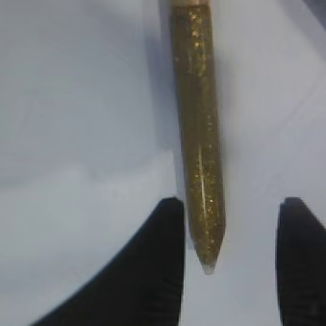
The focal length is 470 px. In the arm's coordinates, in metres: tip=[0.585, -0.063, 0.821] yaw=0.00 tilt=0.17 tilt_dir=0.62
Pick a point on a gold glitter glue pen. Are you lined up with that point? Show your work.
Gold glitter glue pen: at (197, 86)
Going straight down, the gripper lands at: (212, 160)
Gap right in the image ≈ -0.005 m
Gap up in the image ≈ 0.027 m
Image right, in the arm's axes = (cos(yaw), sin(yaw)) = (cos(0.00), sin(0.00)) = (1.000, 0.000)
Image up, in the arm's axes = (-sin(yaw), cos(yaw)) = (0.000, 1.000)
Move = gap right · image right + gap up · image up = -0.005 · (1.000, 0.000) + 0.027 · (0.000, 1.000) = (-0.005, 0.027) m
New position = tip + move = (0.585, -0.063) + (-0.005, 0.027) = (0.580, -0.036) m
Distance to move = √((-0.005)² + 0.027²) = 0.027 m
Lined up (within 0.02 m)? 0.027 ≥ 0.02, so no
